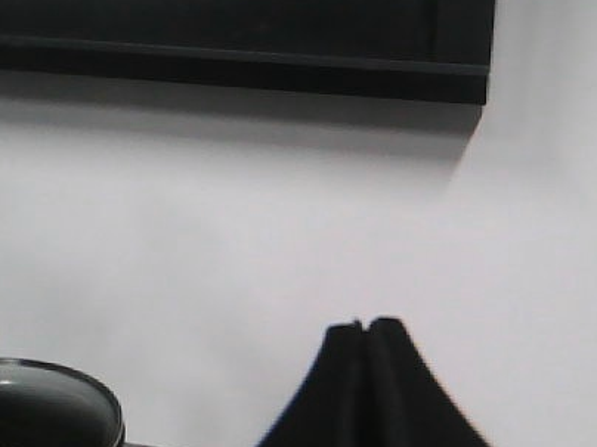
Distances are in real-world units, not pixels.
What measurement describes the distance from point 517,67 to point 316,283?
216mm

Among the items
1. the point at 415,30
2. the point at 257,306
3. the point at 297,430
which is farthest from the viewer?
the point at 257,306

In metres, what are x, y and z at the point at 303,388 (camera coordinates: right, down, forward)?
(0.001, 0.020, 0.091)

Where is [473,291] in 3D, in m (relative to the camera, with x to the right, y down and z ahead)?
(0.127, 0.049, 0.523)

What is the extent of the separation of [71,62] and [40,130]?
10.1cm

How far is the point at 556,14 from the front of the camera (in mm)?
465

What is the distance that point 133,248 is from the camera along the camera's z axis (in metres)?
0.59

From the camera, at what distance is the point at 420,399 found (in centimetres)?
8.6

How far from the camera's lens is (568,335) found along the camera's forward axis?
514 millimetres

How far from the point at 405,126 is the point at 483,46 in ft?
0.32

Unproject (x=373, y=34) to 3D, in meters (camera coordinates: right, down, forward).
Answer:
(0.048, -0.122, 0.461)

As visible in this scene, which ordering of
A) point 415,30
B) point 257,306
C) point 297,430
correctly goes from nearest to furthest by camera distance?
point 297,430, point 415,30, point 257,306

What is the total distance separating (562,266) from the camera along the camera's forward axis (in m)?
0.50

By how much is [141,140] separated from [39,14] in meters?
0.11

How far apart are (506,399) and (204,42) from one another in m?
0.33

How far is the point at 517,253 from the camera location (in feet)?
1.67

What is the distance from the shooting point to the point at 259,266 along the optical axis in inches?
22.15

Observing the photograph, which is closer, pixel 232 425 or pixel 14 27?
pixel 14 27

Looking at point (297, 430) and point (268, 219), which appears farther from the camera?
point (268, 219)

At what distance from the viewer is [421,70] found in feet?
1.41

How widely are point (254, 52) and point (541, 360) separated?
0.30m

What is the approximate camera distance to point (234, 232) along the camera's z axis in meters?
0.56
